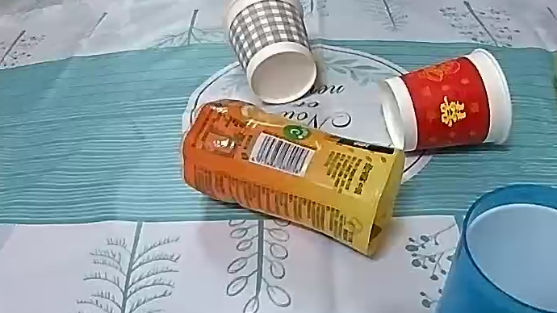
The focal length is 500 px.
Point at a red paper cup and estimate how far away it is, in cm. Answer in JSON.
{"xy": [454, 101], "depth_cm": 31.7}
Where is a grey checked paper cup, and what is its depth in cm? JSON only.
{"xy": [265, 18], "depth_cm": 36.6}
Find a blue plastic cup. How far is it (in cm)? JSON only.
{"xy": [543, 265], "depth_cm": 18.1}
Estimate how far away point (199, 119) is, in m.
0.28
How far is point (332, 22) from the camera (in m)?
0.48
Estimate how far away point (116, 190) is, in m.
0.32
